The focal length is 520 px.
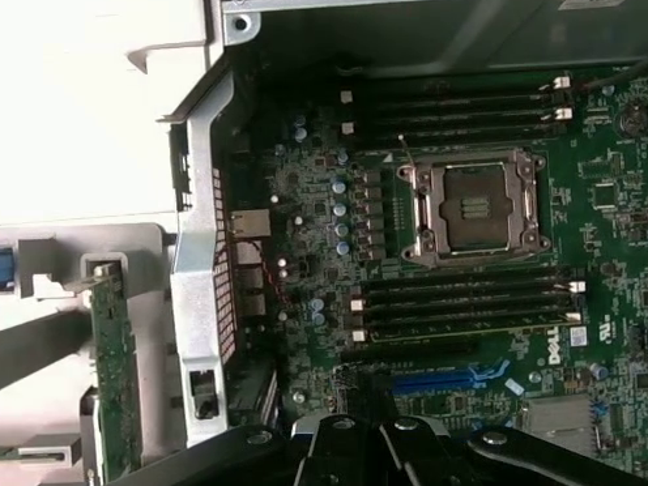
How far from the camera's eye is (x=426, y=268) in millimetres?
350

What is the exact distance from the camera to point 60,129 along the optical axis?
37.0cm

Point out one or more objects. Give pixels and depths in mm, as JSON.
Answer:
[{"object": "CPU socket", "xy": [477, 208], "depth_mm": 346}]

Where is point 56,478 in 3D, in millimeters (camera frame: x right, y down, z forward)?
(-192, 169, 372)

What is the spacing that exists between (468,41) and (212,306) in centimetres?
20.4

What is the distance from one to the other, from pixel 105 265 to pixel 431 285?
21.2 cm

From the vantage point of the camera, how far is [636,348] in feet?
1.142

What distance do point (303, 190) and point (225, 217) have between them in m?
0.061

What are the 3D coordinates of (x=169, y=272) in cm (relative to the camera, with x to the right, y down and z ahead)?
(-11.1, 2.1, 37.2)

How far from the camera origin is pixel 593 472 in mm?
89

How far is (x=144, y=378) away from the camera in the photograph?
37.1 centimetres

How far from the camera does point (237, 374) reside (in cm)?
29.4

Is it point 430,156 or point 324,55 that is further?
point 430,156

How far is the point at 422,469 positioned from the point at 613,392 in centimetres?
33.0

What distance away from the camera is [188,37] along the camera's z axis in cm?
19.9

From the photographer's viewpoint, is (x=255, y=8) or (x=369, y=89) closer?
(x=255, y=8)

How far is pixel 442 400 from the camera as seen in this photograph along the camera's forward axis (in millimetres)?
355

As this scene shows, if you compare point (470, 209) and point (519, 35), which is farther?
point (470, 209)
